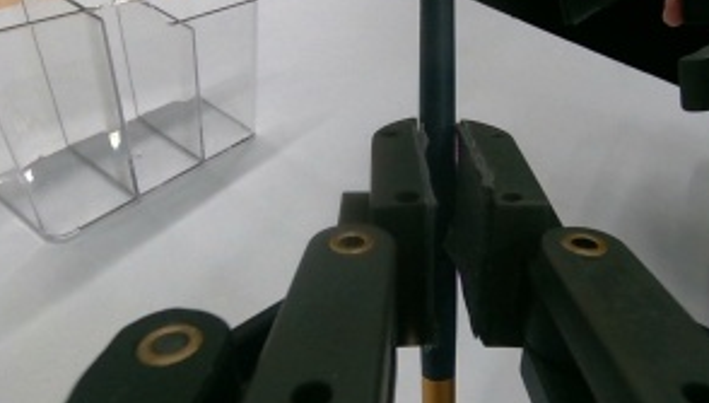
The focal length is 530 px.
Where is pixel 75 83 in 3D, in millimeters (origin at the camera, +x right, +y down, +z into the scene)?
(-107, -46, 216)

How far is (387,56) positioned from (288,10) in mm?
101

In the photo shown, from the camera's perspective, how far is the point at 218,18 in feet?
0.84

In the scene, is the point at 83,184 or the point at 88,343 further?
the point at 83,184

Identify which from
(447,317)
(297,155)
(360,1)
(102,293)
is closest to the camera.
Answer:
(447,317)

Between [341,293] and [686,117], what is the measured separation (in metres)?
0.47

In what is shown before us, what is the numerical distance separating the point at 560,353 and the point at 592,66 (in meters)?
0.46

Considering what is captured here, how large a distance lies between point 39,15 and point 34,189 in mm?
76

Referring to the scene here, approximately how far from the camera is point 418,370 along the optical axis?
8.76 inches

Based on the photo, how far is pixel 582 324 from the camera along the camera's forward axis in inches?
2.28

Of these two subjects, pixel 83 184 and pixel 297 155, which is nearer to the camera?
pixel 83 184

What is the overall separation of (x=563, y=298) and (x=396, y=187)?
3.0 cm

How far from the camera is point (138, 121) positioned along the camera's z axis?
0.823 ft

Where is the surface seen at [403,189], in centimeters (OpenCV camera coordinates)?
(0.8, -0.2, 7.9)

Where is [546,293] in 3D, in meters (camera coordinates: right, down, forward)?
(0.026, 0.012, 0.069)

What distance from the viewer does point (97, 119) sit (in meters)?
0.23

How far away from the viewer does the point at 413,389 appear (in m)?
0.22

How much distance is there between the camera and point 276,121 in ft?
1.13

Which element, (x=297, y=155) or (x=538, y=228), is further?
(x=297, y=155)

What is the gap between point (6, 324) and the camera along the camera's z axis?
218 millimetres

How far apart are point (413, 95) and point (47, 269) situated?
0.26 m

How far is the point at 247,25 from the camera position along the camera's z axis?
0.27m

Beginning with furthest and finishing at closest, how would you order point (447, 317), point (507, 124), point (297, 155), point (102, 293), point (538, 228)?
point (507, 124), point (297, 155), point (102, 293), point (447, 317), point (538, 228)
